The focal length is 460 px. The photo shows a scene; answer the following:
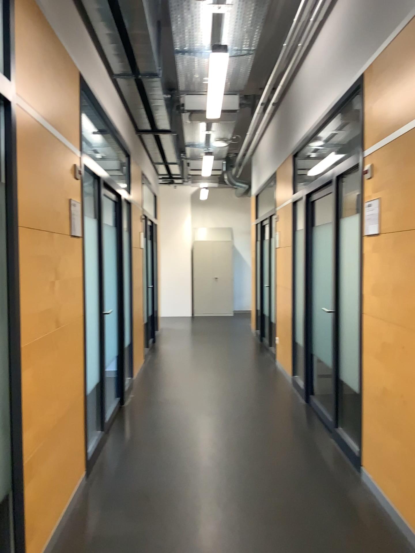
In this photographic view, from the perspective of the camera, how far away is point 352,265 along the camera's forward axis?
3.20 m

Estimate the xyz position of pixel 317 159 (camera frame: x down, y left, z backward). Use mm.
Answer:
(-999, -949, -4000)

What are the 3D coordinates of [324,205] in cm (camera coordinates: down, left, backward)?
(-57, -95, -380)

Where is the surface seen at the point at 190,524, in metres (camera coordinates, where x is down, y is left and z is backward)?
(1.35, 0.10, -2.49)

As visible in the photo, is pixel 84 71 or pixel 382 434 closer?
pixel 382 434

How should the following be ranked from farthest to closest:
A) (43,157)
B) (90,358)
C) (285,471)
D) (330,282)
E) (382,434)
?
(330,282) > (90,358) > (285,471) > (382,434) > (43,157)

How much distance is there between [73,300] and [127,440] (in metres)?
1.44

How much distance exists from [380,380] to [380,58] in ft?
6.00

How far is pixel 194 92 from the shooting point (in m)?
4.94

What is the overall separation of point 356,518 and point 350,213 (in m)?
1.89

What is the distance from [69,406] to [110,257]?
5.59 ft

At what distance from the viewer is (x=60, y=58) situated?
2.50 m

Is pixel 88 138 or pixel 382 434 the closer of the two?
pixel 382 434

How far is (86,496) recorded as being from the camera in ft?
9.10

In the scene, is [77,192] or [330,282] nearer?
[77,192]

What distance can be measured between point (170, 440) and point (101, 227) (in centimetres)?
179

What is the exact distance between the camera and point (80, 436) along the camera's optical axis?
2.83 meters

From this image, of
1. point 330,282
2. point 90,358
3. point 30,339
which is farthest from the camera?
point 330,282

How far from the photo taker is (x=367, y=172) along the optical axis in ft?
9.19

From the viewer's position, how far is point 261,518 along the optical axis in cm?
254

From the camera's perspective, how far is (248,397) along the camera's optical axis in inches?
183

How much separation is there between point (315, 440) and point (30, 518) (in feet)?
7.47

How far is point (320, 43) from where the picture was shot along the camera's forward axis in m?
3.83
